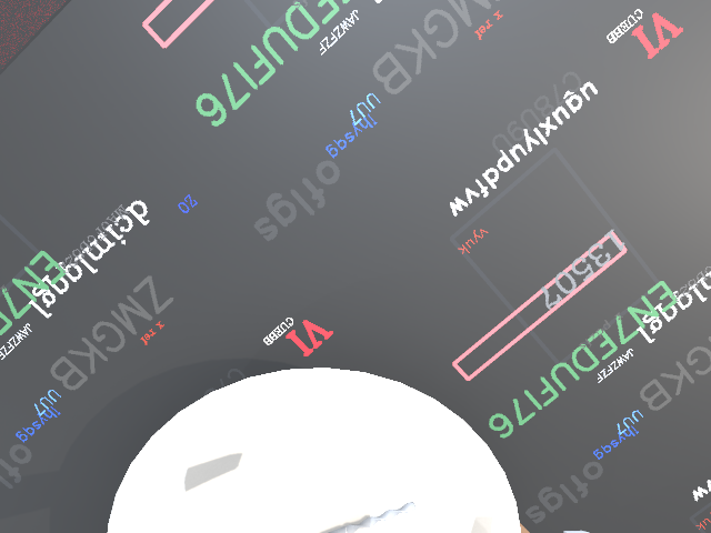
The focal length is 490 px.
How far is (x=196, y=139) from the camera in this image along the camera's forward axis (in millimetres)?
167

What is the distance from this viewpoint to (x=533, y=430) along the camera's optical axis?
7.64 inches

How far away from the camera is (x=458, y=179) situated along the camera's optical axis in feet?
0.566

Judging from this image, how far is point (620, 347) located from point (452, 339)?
6.5 cm

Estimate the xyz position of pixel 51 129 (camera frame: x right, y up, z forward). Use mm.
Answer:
(-102, 46, 164)

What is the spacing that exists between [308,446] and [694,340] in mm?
154

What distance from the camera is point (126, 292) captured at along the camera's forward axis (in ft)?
0.579

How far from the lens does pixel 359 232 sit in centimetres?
17.5

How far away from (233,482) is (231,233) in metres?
0.096

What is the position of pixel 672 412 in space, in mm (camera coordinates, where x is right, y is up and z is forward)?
(126, -58, 195)

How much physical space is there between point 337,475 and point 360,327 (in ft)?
0.195

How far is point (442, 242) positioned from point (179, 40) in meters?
0.112

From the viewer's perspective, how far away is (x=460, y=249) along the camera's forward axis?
0.583ft

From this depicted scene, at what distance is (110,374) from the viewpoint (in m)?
0.183

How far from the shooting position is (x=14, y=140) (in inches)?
6.47

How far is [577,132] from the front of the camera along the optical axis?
171 millimetres

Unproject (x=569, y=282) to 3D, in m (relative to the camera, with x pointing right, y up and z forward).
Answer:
(0.079, -0.006, 0.182)

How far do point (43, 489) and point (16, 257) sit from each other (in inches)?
3.63
